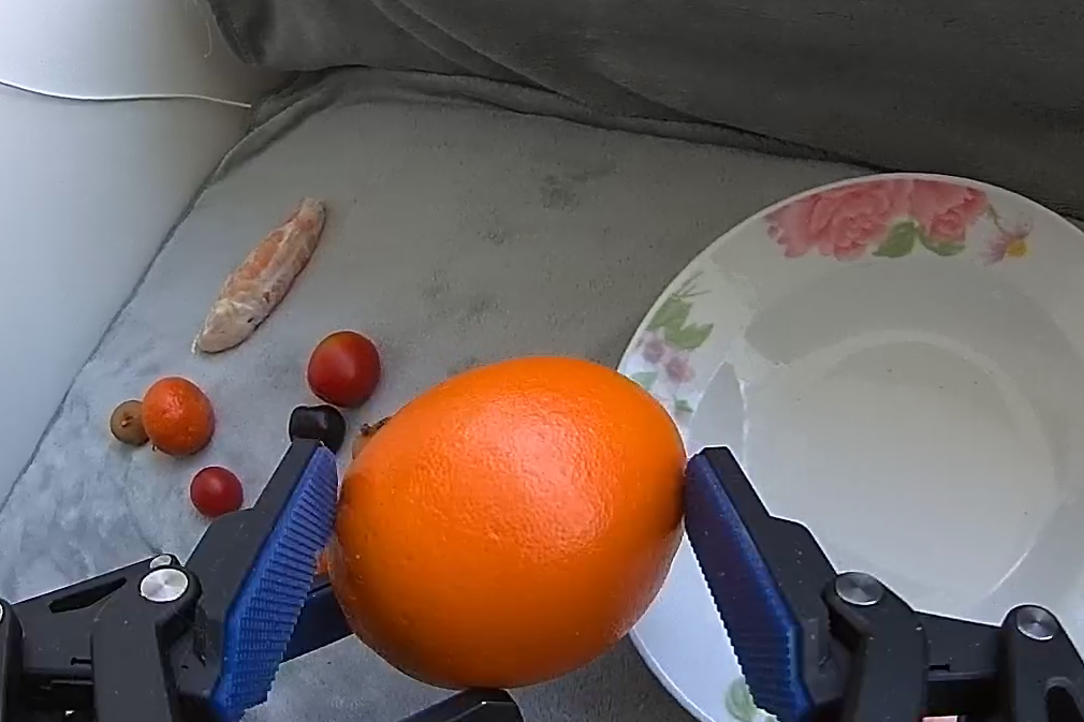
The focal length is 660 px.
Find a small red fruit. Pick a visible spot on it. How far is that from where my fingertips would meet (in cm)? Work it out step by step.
Where the fingertips would meet: at (508, 469), depth ~ 12.9 cm
Small red fruit: at (347, 362), depth ~ 27.5 cm
Forward = object depth - fingertip depth = 27.5 - 12.9 = 14.6 cm
Right of the fingertips ~ -6.7 cm
Down from the fingertips ~ -0.5 cm
Total distance = sqrt(forward**2 + right**2 + down**2) = sqrt(14.6**2 + (-6.7)**2 + (-0.5)**2) = 16.1 cm
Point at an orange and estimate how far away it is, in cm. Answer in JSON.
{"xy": [508, 517], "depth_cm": 10.2}
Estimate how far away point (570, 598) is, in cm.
10.0
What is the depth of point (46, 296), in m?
0.40
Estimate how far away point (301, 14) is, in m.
0.38
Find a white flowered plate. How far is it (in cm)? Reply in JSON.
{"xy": [931, 371], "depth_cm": 17.7}
